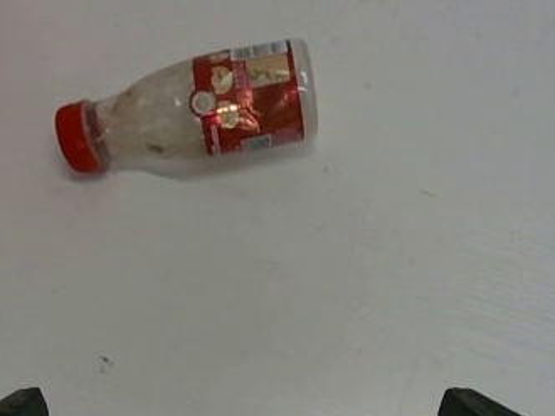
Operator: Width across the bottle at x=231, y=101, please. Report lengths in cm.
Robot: 6.5 cm.
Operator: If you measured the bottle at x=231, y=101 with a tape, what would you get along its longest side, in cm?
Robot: 14.5 cm.
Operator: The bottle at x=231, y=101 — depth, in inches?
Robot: 14.1 in.
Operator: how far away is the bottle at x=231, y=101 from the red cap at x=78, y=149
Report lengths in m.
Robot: 0.092 m.
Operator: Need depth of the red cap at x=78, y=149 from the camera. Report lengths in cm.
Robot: 37.6 cm.
